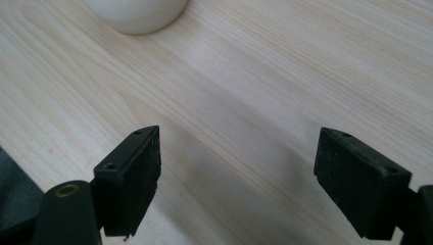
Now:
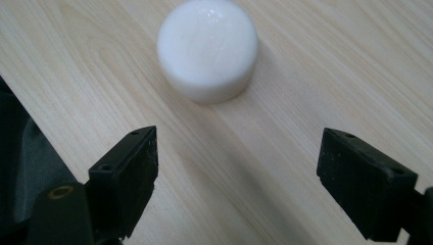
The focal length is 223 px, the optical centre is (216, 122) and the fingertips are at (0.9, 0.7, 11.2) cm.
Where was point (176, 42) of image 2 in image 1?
out of view
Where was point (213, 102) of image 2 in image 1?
[151, 31]
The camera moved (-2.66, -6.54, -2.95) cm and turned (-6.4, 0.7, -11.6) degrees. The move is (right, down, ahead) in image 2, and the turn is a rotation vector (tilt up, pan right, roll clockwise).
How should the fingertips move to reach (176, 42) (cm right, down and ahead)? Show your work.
Same point in image 1: out of view, so can't triangulate
Depth ≈ 13.6 cm
Right of the camera = (x - centre x) · depth / focal length = (176 - 216) · 13.6 / 223 = -2.4 cm
Down from the camera = (y - centre y) · depth / focal length = (42 - 122) · 13.6 / 223 = -4.9 cm
Offset = (right, down, depth) - fingertips = (-2.4, -4.9, 13.6) - (0.9, 0.7, 11.2) = (-3.3, -5.6, 2.4) cm
Would closing now pinch that exact spot? no
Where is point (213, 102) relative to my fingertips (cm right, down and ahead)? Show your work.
Same point in image 1: (151, 31)
Lens distortion: small
With the camera's turn undone = (151, 31) rotated by (6.4, -0.7, 11.6) degrees = (168, -12)
Parallax in y = -12 - 102 = -114 px
Pixels from centre = -12 - 122 = -134 px
Depth = (focal length · move down - pixels from centre · move ahead) / parallax = (223 · (-6.54) - (-134) · (-2.95)) / (-114) = (-1458.42 - 395.3) / (-114) = -1853.72 / (-114) = 16.3 cm
Right of the camera = (x - centre x) · depth / focal length = (213 - 216) · 16.3 / 223 = -0.2 cm
Down from the camera = (y - centre y) · depth / focal length = (102 - 122) · 16.3 / 223 = -1.5 cm
Offset = (right, down, depth) - fingertips = (-0.2, -1.5, 16.3) - (0.9, 0.7, 11.2) = (-1.1, -2.2, 5.1) cm
Would closing now pinch that exact spot? no
